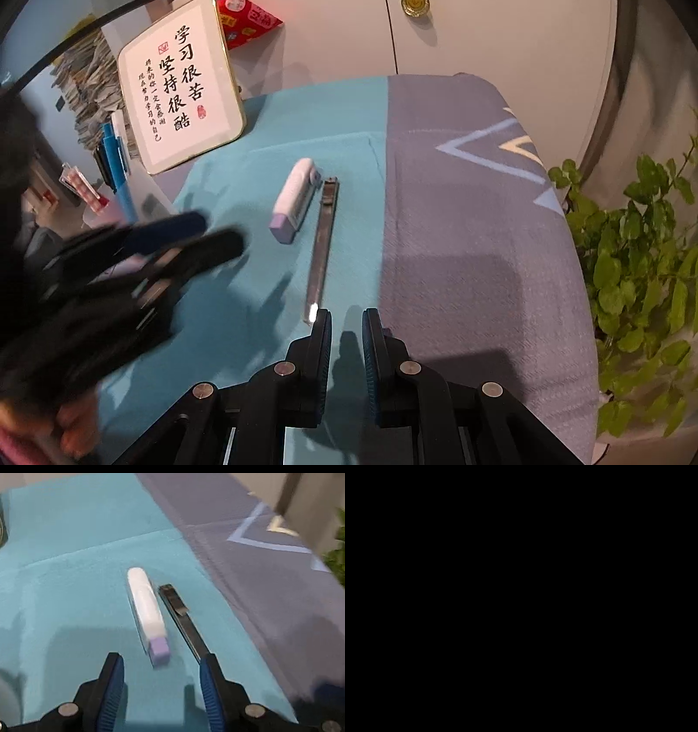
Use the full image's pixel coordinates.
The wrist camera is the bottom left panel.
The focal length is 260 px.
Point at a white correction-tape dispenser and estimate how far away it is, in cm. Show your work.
Position in the image: (147, 611)
Opposite edges: (134, 620), (161, 612)
Size in pixels = sqrt((161 - 134)^2 + (620 - 612)^2) = 28 px
True size: about 1.9 cm
Distance from the camera = focal length * true size / size in pixels = 260 * 1.9 / 28 = 17.6 cm
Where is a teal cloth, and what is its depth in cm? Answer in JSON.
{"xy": [79, 590], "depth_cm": 21.3}
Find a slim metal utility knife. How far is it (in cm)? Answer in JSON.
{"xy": [185, 622], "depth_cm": 19.7}
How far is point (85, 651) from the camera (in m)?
0.179
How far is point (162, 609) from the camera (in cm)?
20.9
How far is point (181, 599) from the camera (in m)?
0.217
